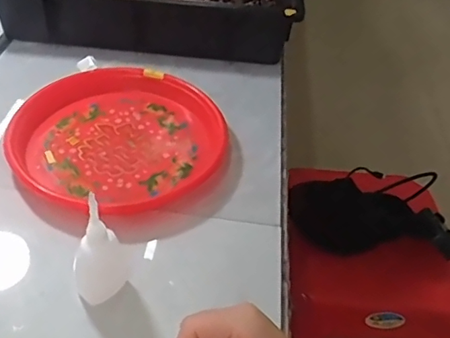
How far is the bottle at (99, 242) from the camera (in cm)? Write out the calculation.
Endpoints: (89, 192), (94, 305)
True size ~ 9.4 cm
Size in pixels = sqrt((94 - 89)**2 + (305 - 192)**2) = 113 px
Focal length ~ 510 px
Distance from the camera = focal length * true size / size in pixels = 510 * 9.4 / 113 = 42.4 cm
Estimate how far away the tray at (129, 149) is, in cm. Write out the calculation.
Endpoints: (2, 141), (229, 141)
True size ~ 26.2 cm
Size in pixels = 229 - 2 = 227 px
Distance from the camera = focal length * true size / size in pixels = 510 * 26.2 / 227 = 58.9 cm
